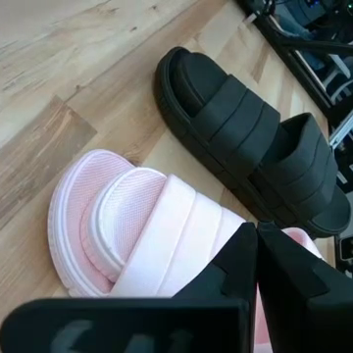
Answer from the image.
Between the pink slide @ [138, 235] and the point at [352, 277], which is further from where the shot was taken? the point at [352, 277]
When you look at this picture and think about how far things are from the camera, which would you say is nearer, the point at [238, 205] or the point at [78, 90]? the point at [78, 90]
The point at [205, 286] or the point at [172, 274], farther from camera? the point at [172, 274]
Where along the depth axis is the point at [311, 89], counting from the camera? 0.738 metres
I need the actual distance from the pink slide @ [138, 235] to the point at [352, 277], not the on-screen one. 0.379 metres
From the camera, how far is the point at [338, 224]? 0.361 metres
